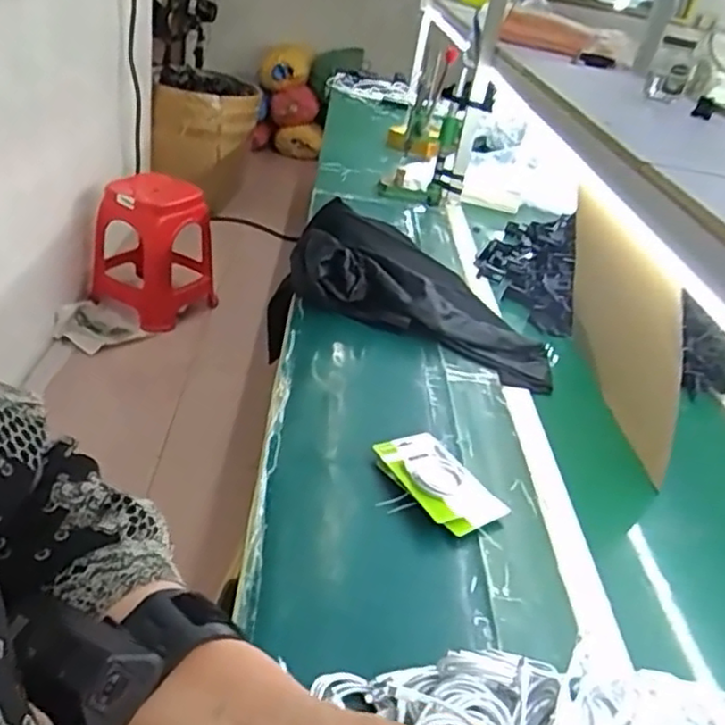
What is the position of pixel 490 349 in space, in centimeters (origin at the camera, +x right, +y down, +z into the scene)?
(24.3, -2.5, 130.4)

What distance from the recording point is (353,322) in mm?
1362

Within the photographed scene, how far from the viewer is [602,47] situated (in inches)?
70.01

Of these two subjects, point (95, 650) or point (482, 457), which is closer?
point (95, 650)

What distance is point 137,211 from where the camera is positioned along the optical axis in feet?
7.883

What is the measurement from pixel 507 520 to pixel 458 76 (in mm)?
1468

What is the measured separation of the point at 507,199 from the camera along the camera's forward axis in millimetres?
2085

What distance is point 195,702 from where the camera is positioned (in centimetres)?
25.8

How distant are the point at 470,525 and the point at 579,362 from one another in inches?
25.48

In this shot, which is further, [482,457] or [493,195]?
[493,195]

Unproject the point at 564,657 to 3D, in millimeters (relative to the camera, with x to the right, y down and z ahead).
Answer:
(219, 320, 745)

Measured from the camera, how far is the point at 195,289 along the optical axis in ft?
8.861

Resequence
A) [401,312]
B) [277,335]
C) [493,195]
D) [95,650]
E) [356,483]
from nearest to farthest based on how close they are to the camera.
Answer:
[95,650] → [356,483] → [401,312] → [277,335] → [493,195]

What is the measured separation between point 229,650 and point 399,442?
0.752m

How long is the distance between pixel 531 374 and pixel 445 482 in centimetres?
38.8

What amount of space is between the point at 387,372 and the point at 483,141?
1633mm

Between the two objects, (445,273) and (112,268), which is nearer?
(445,273)

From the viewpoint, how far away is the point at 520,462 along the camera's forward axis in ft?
3.476

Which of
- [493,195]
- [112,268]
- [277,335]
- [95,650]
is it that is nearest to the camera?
[95,650]

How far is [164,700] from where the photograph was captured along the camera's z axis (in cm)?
26.0

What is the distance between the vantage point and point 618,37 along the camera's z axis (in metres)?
1.789

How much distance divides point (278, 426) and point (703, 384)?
86.7 cm

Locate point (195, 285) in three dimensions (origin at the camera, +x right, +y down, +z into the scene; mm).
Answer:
(-655, -302, 2687)
